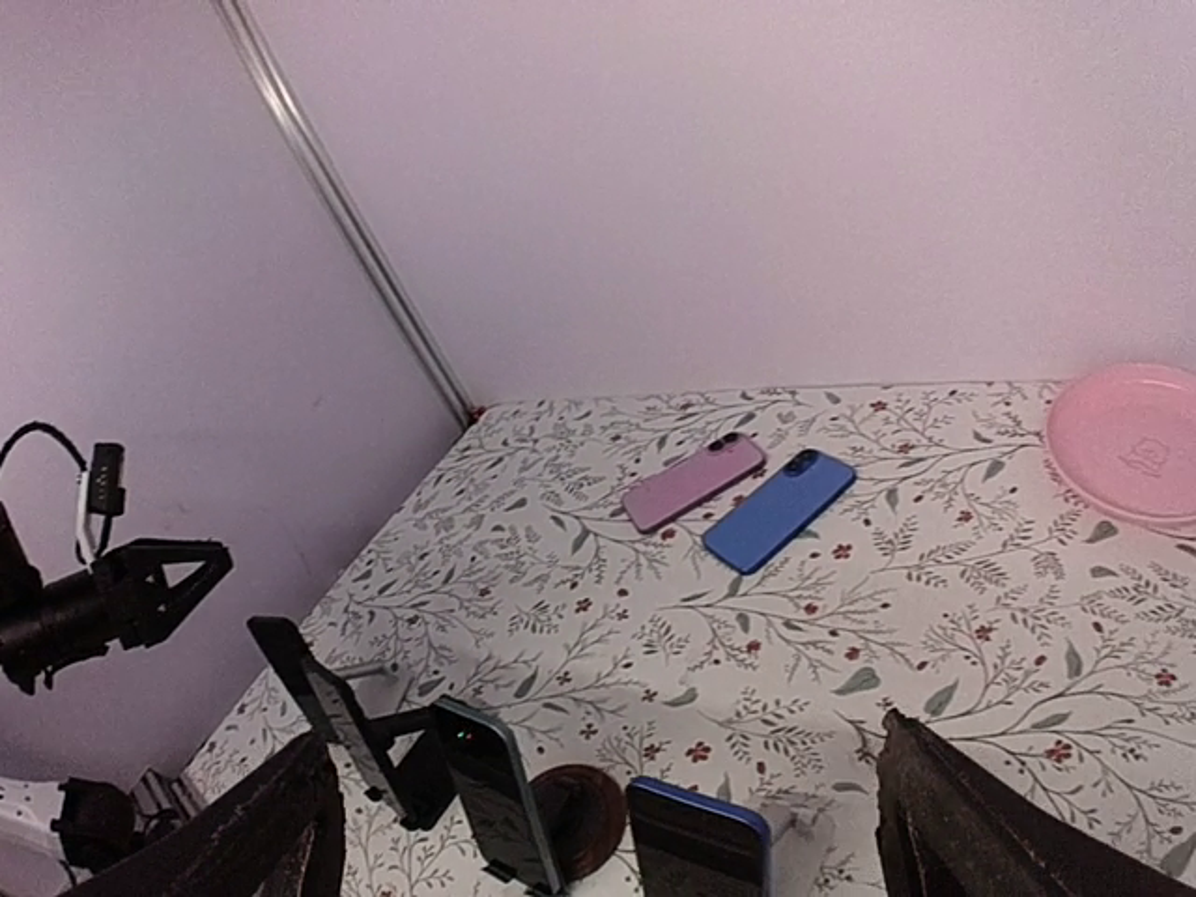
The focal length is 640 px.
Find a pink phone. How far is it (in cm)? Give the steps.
Position in the image: (662, 496)
Edge pixels: (630, 514), (758, 445)
Size in pixels = sqrt((758 - 630)^2 + (514 - 445)^2) = 145 px
True size: about 14.8 cm
Distance = focal length * true size / size in pixels = 640 * 14.8 / 145 = 65.3 cm
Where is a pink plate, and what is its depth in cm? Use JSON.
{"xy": [1124, 421], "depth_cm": 42.9}
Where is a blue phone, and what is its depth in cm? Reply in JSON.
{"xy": [703, 845], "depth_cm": 23.7}
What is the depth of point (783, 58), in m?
0.466
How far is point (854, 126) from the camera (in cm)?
47.7
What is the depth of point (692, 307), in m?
0.700
